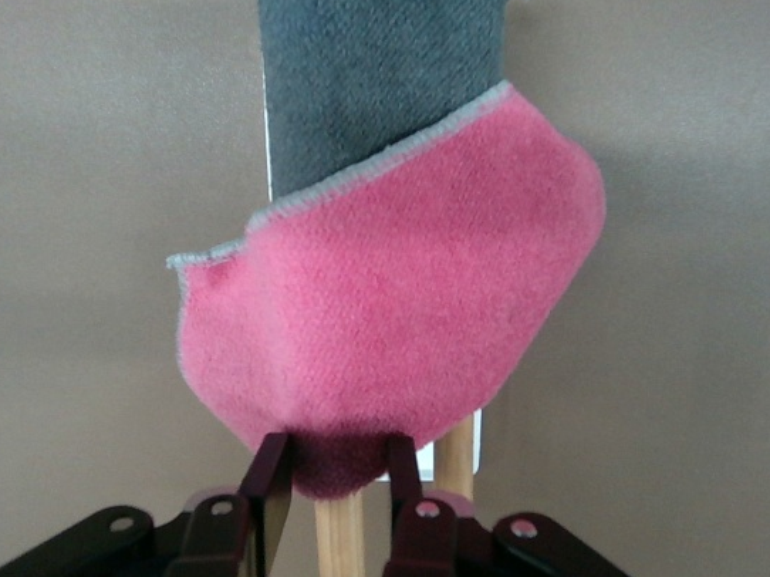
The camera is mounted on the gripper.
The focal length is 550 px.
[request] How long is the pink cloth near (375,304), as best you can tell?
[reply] 145 millimeters
